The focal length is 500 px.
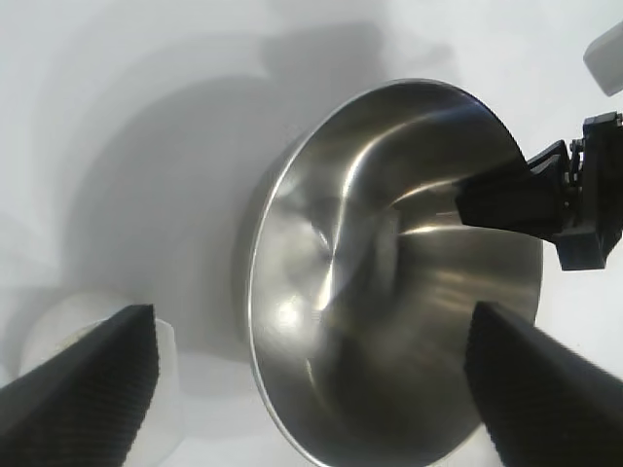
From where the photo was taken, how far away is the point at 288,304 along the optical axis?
1.127 ft

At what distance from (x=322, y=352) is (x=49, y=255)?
0.180 meters

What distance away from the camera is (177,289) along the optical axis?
308 millimetres

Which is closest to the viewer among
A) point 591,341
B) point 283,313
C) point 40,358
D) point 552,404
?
point 552,404

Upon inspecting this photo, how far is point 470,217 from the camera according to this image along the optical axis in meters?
0.330

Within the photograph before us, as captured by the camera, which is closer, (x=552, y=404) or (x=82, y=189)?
(x=552, y=404)

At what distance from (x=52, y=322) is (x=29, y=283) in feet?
0.084

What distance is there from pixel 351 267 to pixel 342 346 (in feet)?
0.185

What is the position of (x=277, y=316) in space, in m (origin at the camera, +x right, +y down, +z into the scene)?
(-0.026, 0.064, 0.337)

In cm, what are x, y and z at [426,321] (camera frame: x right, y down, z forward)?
(7.7, 7.1, 35.5)

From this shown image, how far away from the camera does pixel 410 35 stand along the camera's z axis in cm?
39.4

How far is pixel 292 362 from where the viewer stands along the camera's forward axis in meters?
0.329

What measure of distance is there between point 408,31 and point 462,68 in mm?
62

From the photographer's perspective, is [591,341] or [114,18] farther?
[591,341]

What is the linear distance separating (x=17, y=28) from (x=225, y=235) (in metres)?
0.156

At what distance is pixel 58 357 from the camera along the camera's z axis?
0.092 metres

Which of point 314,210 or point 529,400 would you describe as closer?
point 529,400

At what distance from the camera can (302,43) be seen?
0.345m

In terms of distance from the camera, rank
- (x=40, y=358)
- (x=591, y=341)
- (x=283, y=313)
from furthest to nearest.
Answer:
(x=591, y=341) → (x=283, y=313) → (x=40, y=358)

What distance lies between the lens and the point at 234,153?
32.3cm

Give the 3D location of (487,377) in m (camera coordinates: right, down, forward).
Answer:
(0.038, 0.035, 0.113)

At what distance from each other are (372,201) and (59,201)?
0.646 feet

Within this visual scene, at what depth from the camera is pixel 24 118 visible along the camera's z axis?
0.847ft
